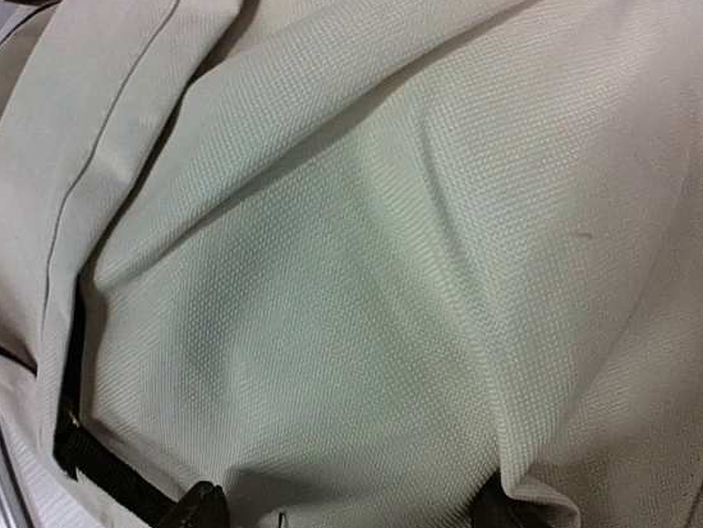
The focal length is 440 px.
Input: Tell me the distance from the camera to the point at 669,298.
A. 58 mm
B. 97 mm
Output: B. 97 mm
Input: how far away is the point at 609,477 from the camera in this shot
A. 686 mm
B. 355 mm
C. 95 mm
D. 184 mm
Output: C. 95 mm
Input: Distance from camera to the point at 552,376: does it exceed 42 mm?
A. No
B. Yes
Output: B. Yes
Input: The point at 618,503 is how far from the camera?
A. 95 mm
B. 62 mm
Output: A. 95 mm
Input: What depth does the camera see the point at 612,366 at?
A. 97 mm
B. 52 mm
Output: A. 97 mm
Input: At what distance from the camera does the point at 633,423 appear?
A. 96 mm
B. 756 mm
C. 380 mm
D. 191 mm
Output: A. 96 mm
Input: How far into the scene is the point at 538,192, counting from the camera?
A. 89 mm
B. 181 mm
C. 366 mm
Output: A. 89 mm
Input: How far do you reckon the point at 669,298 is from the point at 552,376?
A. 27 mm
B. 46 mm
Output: B. 46 mm
